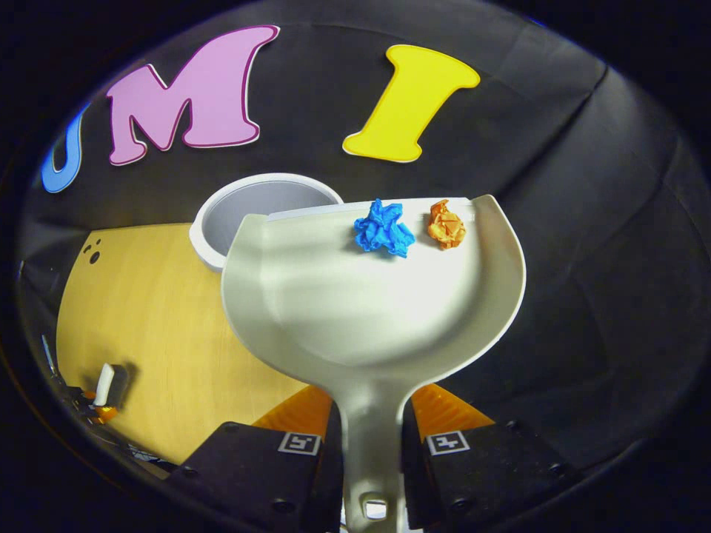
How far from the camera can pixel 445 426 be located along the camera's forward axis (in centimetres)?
7.3

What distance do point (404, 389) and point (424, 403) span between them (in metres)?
0.014

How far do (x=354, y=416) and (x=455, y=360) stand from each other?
0.214ft

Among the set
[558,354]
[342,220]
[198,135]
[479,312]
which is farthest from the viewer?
[558,354]

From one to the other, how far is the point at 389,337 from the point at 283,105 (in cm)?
38.5

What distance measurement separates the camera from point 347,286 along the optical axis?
7.00 inches

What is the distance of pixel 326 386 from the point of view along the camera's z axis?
10.9 centimetres

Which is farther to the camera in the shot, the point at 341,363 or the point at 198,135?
the point at 198,135

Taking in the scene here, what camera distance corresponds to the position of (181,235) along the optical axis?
48.1 cm

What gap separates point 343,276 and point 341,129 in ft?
1.026

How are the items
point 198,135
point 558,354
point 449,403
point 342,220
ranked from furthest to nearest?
point 558,354, point 198,135, point 342,220, point 449,403

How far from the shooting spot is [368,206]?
196 mm

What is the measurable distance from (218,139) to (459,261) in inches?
17.05

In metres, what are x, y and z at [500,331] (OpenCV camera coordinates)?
(0.081, 0.041, 0.110)

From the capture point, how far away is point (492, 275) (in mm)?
149

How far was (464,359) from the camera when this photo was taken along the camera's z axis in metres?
0.111

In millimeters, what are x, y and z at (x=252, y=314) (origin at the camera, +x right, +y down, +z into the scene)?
(-73, 38, 153)

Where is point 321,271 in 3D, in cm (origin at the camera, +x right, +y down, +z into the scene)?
(-2.7, 0.4, 18.5)

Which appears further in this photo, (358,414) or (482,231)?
(482,231)

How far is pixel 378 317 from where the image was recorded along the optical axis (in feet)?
0.536

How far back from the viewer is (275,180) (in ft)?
1.300

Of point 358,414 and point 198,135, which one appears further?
point 198,135

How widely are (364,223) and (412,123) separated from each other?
0.945 ft
